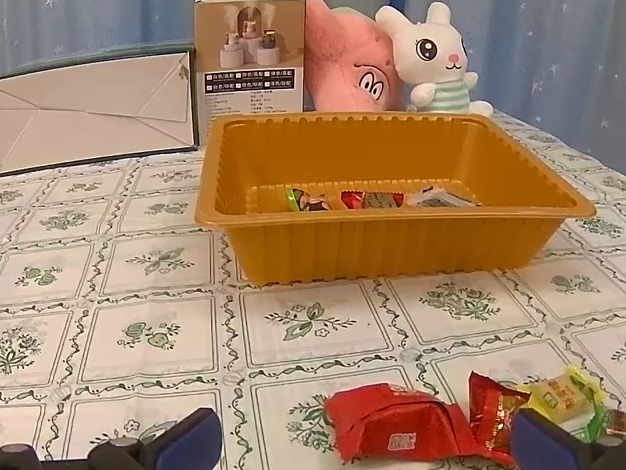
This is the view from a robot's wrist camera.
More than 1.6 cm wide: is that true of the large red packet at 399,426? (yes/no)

yes

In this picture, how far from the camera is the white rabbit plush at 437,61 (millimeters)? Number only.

584

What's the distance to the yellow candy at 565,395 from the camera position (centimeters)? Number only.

24.9

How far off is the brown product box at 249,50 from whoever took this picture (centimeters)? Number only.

53.7

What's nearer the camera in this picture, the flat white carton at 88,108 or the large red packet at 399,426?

large red packet

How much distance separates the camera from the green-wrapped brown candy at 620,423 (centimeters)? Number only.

23.0

